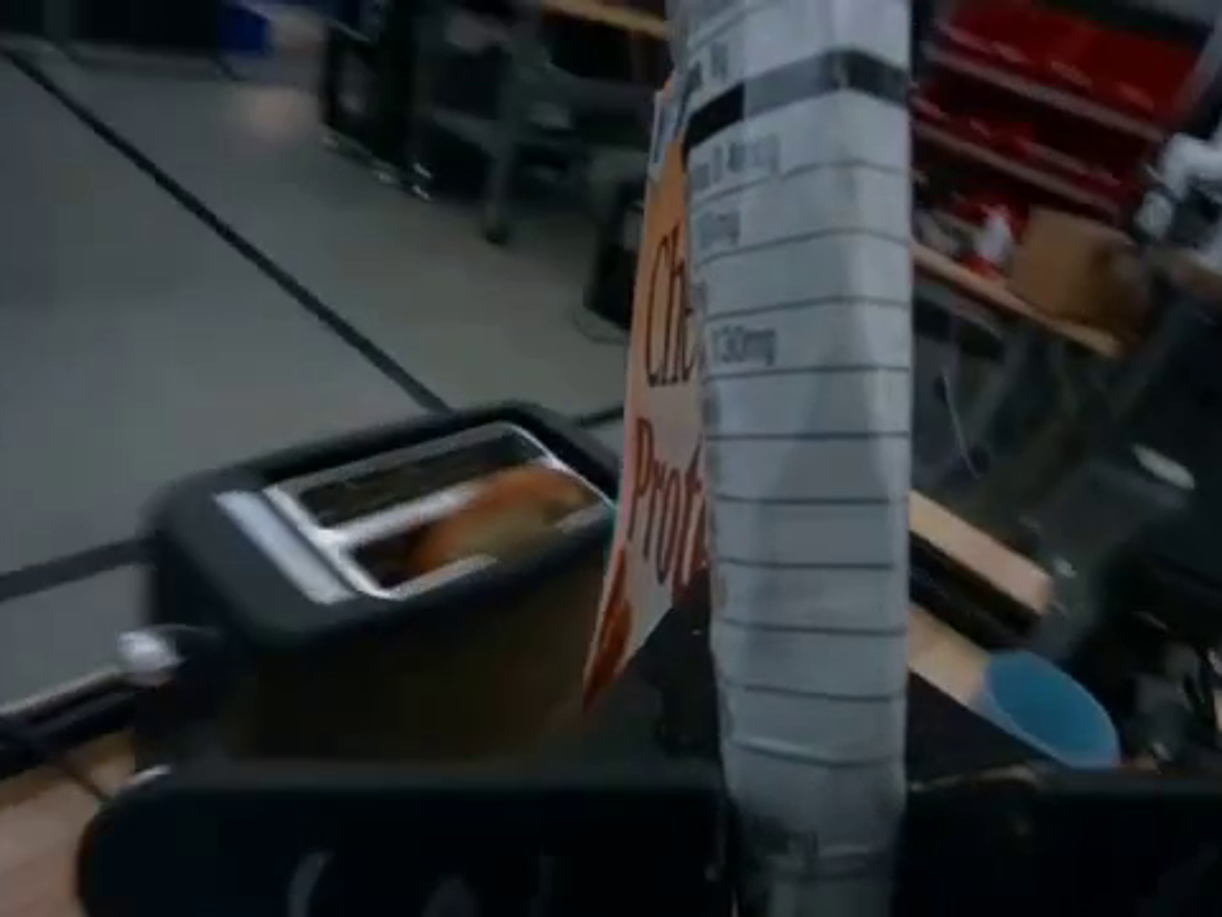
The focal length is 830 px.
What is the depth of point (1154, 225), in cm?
215.0
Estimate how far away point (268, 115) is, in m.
4.055
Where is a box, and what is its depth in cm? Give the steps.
Pixel: (1075, 266)
Opposite edges: (1015, 249), (1143, 292)
Apparent span = √((1143 - 1015)² + (292 - 249)²) = 135 px
True span ≈ 37.4 cm
Depth = focal length · true span / apparent span = 830 · 37.4 / 135 = 229.9 cm
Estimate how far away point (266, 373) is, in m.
2.241
